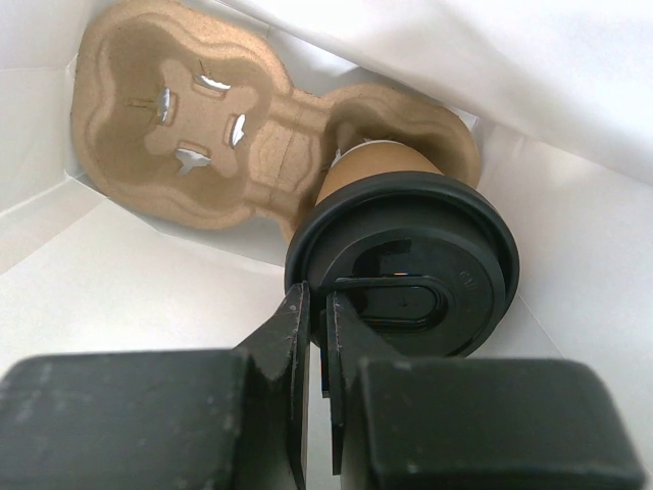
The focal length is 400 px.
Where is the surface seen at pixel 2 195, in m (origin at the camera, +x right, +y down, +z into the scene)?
(-0.154, -0.023, 0.187)

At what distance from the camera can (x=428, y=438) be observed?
30mm

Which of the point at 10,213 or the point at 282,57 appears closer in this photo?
the point at 10,213

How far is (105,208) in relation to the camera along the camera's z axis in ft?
0.71

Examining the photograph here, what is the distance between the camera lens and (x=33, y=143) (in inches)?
7.71

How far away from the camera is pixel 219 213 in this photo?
0.22 m

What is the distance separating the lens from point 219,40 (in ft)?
0.61

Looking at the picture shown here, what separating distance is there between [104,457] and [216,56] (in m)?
0.20

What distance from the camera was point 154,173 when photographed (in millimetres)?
219

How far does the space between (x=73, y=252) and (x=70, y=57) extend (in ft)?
0.30

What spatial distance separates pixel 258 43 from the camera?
187mm

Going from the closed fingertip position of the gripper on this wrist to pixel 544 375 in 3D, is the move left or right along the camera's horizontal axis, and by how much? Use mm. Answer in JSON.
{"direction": "right", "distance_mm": 21}

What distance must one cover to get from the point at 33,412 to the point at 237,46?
19.0cm

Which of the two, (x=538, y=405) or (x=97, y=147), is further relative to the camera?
(x=97, y=147)

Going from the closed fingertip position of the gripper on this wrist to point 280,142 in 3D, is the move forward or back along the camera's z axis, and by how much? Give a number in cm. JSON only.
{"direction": "forward", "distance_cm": 5.7}

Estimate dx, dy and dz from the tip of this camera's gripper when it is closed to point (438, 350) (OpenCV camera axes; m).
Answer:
(0.045, 0.023, 0.003)

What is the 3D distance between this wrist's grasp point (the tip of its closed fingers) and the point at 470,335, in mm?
59

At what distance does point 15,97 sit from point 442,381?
22.4 cm

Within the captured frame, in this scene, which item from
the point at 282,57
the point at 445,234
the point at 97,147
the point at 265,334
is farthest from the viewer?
the point at 282,57

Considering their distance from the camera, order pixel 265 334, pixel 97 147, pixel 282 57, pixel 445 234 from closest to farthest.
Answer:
pixel 265 334
pixel 445 234
pixel 97 147
pixel 282 57

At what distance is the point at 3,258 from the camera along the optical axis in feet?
0.56

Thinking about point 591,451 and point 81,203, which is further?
point 81,203

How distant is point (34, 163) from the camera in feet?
0.66

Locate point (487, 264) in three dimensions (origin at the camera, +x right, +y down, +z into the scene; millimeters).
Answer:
(53, 7, 133)

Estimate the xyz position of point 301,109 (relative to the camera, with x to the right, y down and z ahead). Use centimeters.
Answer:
(-1.3, -6.7, 20.0)

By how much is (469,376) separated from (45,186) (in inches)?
9.40

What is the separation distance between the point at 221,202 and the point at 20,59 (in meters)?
0.11
